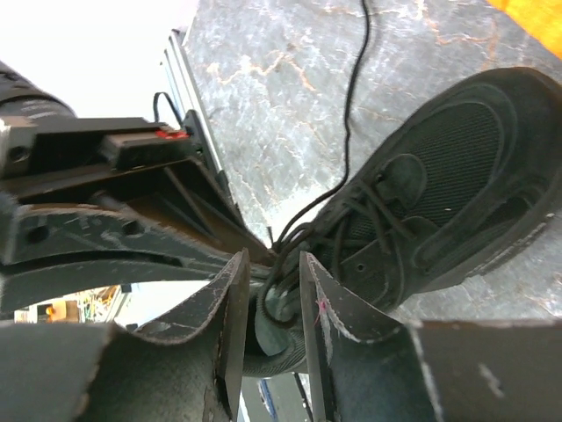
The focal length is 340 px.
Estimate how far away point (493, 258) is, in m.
0.194
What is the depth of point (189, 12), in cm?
60.6
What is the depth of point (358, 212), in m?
0.199
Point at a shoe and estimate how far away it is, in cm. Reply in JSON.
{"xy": [461, 186], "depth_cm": 16.5}
